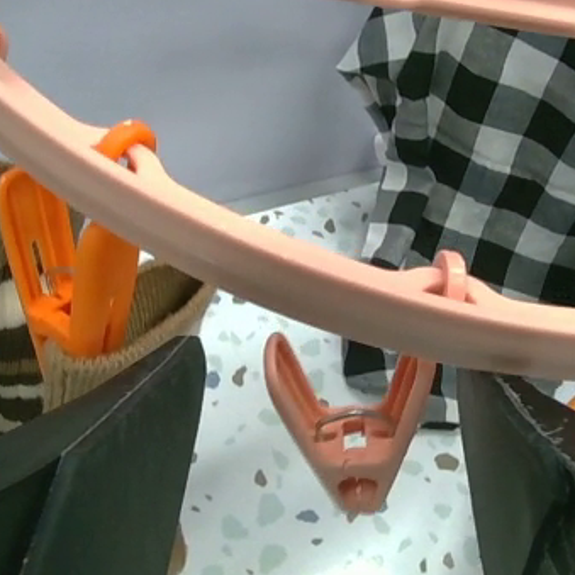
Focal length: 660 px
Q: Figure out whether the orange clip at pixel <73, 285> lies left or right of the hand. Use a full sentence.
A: With the gripper as reference, the orange clip at pixel <73, 285> sits to the left.
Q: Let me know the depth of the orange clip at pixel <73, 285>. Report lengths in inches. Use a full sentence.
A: The orange clip at pixel <73, 285> has a depth from the camera of 5.3 inches.
